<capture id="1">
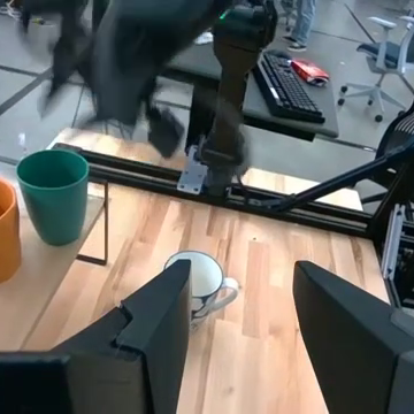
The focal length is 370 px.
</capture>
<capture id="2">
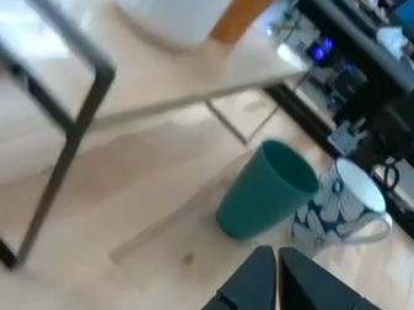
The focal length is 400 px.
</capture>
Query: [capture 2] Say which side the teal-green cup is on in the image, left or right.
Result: right
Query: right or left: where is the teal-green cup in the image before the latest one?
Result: left
